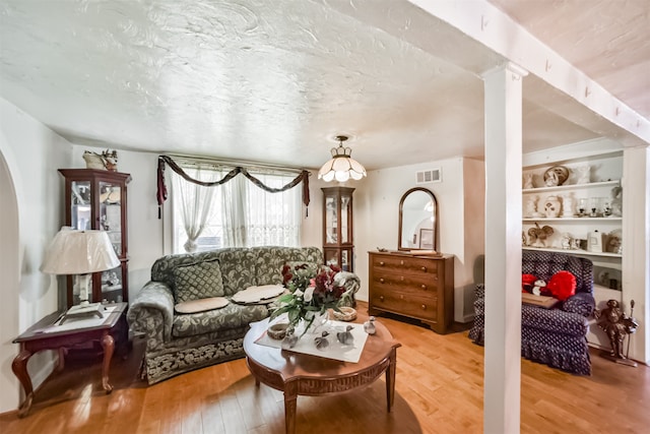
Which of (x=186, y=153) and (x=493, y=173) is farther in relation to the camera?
(x=186, y=153)

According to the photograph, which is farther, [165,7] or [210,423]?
[210,423]

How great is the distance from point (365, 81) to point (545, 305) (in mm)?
2744

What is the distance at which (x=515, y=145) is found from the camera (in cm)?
116

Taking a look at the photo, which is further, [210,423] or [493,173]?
[210,423]

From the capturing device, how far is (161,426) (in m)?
1.73

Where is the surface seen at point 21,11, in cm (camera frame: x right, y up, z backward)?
(-122, 83, -104)

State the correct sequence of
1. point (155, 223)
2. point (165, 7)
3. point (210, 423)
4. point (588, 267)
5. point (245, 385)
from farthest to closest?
point (155, 223) → point (588, 267) → point (245, 385) → point (210, 423) → point (165, 7)

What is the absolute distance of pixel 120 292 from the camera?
115 inches

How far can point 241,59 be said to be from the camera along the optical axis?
1.34m

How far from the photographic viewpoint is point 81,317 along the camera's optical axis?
7.07ft

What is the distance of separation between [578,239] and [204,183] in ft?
15.1

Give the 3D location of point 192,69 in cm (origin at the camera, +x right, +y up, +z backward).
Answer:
(-74, 82, -144)

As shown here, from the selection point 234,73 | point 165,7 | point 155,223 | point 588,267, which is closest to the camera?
point 165,7

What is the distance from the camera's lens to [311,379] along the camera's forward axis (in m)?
1.48

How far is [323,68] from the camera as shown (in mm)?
1429

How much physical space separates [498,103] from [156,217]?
363 centimetres

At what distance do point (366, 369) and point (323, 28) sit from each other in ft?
5.92

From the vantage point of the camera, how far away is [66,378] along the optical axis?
224 cm

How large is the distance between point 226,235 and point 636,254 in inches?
174

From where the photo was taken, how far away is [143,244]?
3.19 metres

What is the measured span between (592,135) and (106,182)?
5050 mm

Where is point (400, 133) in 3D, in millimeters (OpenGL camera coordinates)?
(752, 827, -2555)
